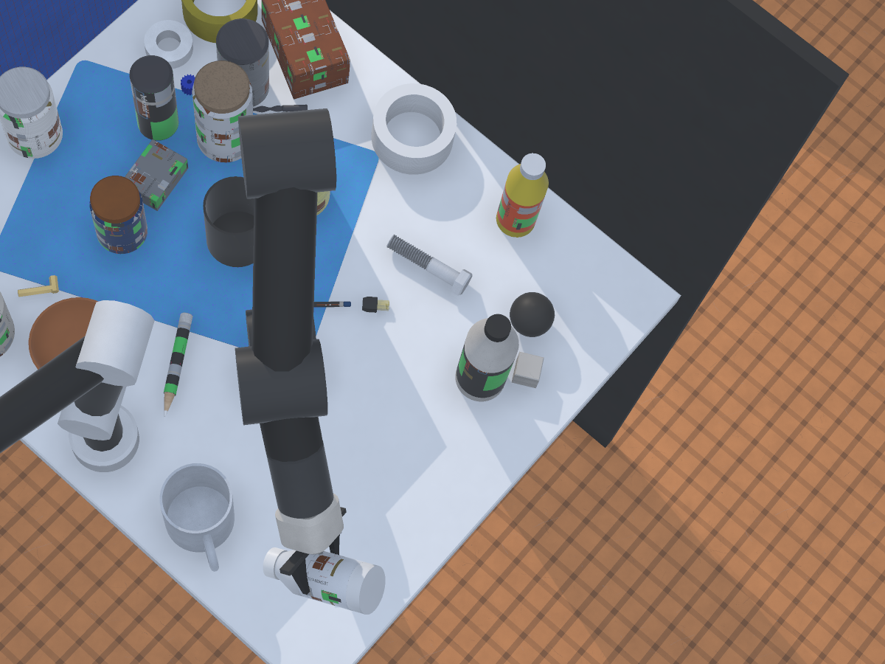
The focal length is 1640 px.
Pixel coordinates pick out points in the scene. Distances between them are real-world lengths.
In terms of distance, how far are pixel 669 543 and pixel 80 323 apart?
1342 mm

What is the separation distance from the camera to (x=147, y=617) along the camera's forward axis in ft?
9.35

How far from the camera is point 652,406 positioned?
307.6 cm

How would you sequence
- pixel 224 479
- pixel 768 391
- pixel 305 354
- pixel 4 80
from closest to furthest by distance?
pixel 305 354 < pixel 224 479 < pixel 4 80 < pixel 768 391

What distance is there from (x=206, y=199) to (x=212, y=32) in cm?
28.5

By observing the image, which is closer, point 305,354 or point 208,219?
point 305,354

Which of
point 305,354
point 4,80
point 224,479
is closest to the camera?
point 305,354

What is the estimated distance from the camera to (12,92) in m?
2.01

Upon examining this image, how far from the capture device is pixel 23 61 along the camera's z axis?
2503mm

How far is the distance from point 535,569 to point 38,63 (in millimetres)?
1221

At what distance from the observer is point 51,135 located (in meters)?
2.07

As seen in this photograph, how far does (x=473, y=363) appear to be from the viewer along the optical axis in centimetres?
194.3

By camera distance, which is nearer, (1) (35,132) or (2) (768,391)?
(1) (35,132)

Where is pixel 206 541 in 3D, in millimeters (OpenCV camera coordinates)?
(-269, 238, 1874)

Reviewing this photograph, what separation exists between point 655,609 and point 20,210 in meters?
1.41

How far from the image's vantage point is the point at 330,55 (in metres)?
2.13

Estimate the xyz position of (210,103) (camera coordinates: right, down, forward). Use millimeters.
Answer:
(-282, -277, 1998)

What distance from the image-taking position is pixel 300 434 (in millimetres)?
1492

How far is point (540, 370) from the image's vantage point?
6.691 ft

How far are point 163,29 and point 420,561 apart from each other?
2.570ft

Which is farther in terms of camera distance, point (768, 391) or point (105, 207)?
point (768, 391)

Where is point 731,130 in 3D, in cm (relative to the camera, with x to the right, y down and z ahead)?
(34.8, -24.2, 197.8)

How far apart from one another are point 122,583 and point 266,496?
0.98 meters
